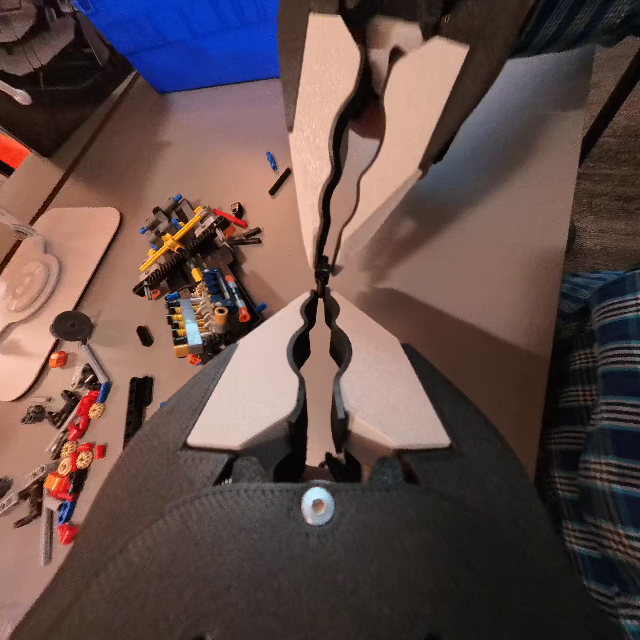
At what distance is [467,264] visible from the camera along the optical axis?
0.573ft

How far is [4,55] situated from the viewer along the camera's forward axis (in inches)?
13.93

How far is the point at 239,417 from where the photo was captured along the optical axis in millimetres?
69

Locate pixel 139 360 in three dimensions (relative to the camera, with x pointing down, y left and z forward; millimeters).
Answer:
(35, 154, 229)

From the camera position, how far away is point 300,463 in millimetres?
159

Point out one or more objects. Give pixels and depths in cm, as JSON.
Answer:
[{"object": "partly built model", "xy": [194, 273], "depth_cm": 23.2}, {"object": "pale mat", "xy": [69, 249], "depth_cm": 31.4}]

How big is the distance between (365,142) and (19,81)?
508 millimetres

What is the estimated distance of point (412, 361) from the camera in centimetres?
8.7

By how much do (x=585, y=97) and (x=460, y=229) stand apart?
0.131 metres

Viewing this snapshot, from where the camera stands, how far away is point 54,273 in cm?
29.7

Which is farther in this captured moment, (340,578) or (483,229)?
(483,229)

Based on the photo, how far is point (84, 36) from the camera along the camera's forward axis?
1.293 ft

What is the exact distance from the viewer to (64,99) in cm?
41.1

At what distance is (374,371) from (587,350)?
0.464ft

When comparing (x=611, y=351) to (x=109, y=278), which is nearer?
(x=611, y=351)

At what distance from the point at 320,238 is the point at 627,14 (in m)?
0.219

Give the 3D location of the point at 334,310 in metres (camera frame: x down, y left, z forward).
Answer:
(-0.004, -0.006, 0.117)
